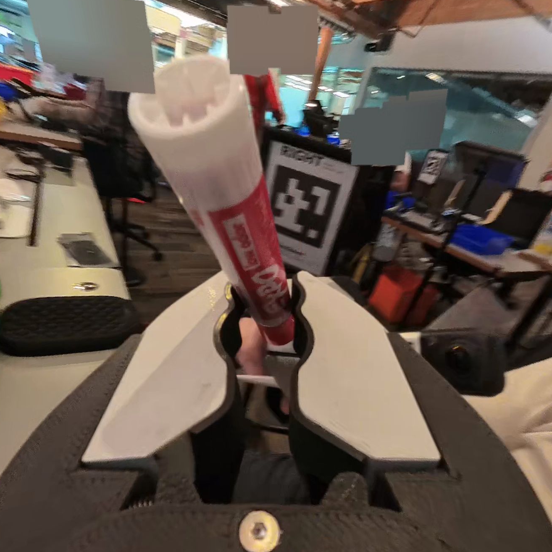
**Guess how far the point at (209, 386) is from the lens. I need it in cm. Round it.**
Estimated at 8 cm.

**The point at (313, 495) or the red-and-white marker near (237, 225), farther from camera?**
The point at (313, 495) is farther.

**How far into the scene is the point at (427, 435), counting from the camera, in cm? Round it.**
7 cm.

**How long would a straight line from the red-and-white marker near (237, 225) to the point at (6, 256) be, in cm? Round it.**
Best guess: 82 cm.

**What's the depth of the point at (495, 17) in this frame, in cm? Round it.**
About 529 cm.

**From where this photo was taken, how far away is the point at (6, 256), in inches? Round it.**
27 in or so.

